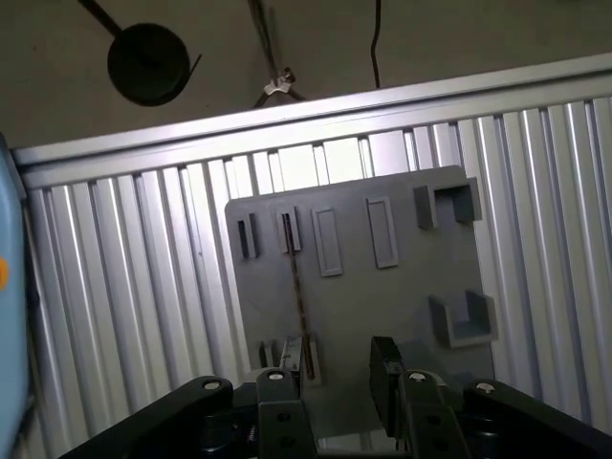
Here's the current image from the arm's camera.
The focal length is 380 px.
Q: Less than 18 centimetres between the lens and the grey tray at (402,295)?
A: nope
Q: Which would the camera see as farther away: pixel (231,412) or pixel (369,54)?
A: pixel (369,54)
Q: How far are pixel (439,315) and the grey tray at (402,295) from each other? Say it as you would aloud.
A: three centimetres
Q: Where along the depth axis is pixel (432,34), counting from the camera? Say it as you would aloud.
A: one hundred five centimetres
Q: How far is it from pixel (291,291) over to pixel (369,54)? Say it as you would aloud.
A: ninety-six centimetres
Q: Tell me the distance between the camera and pixel (439,315). Say it as you would aloud.
A: thirty centimetres
Q: How far is pixel (245,295) from where the picture was taken? Say it as you would aloud.
A: thirty-two centimetres
